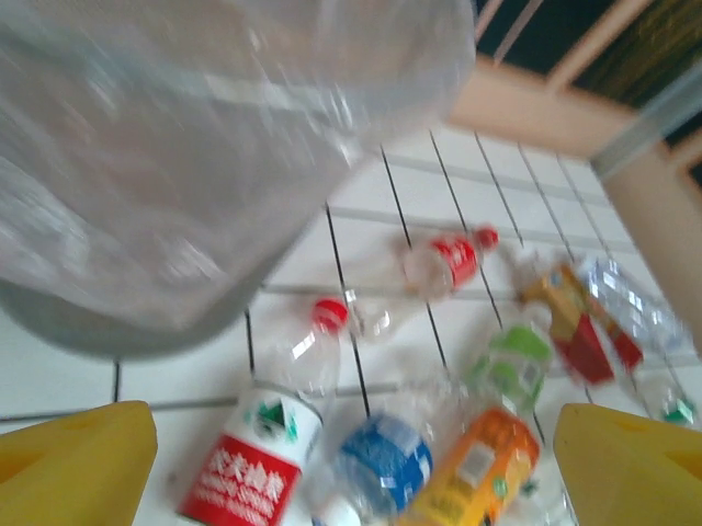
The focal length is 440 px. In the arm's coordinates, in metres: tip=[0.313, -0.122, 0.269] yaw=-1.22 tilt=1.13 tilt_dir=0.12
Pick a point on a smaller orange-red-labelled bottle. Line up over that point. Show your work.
Smaller orange-red-labelled bottle: at (476, 481)
Going straight down, the gripper lands at: (196, 512)
Gap right in the picture: about 0.200 m
Gap up in the picture: about 0.029 m
Picture right, in the arm's axes = (cos(yaw), sin(yaw)) = (cos(-1.22), sin(-1.22)) = (0.344, -0.939)
Picture up, in the arm's axes = (-sin(yaw), cos(yaw)) = (0.939, 0.344)
Move = gap right * picture right + gap up * picture up = 0.200 * (0.344, -0.939) + 0.029 * (0.939, 0.344) = (0.096, -0.178) m
New position = tip + move = (0.313, -0.122) + (0.096, -0.178) = (0.409, -0.300) m
Distance to move = sqrt(0.096^2 + (-0.178)^2) = 0.202 m
Already lined up (within 0.02 m)? 0.202 >= 0.02, so no
